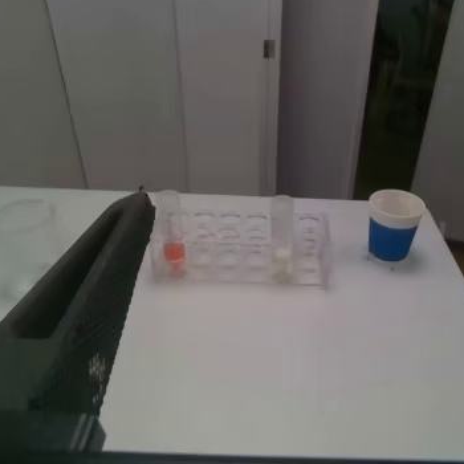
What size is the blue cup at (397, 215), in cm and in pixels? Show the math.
True size ≈ 10.3 cm
Opposite edges: (397, 190), (397, 261)
Apparent size = 261 − 190 = 71 px
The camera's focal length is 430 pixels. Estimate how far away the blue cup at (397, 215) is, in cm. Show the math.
Distance = focal length × true size / apparent size = 430 × 10.3 / 71 = 62.4 cm
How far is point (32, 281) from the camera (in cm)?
54.5
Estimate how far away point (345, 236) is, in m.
0.684
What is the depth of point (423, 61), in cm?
262.7
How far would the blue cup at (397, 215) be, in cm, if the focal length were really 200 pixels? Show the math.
Distance = focal length × true size / apparent size = 200 × 10.3 / 71 = 29.0 cm
